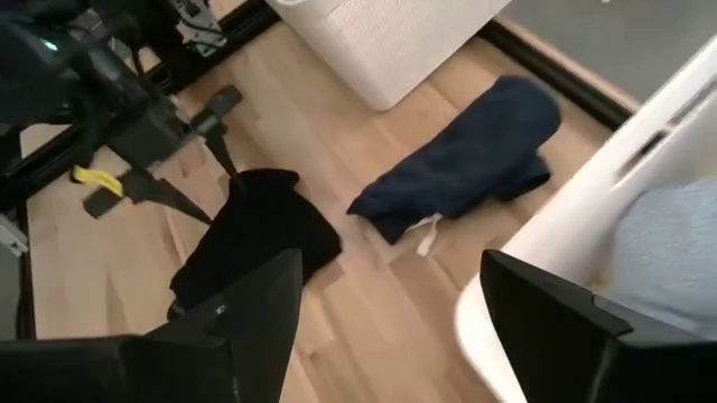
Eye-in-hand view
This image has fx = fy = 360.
Input: Is it the case that the spot at 17,133 is closer to the camera than the spot at 263,169? Yes or no?
Output: No.
Input: Is the separation between the spot at 56,254 and the camera under 900 mm? Yes or no?
Output: Yes.
Input: depth of the spot at 224,314
Output: 66 mm.
Input: Find the distance between the spot at 10,315 and the camera.
Output: 518 mm.
Input: how far is it the spot at 345,88 to the spot at 56,254
Output: 499 mm.
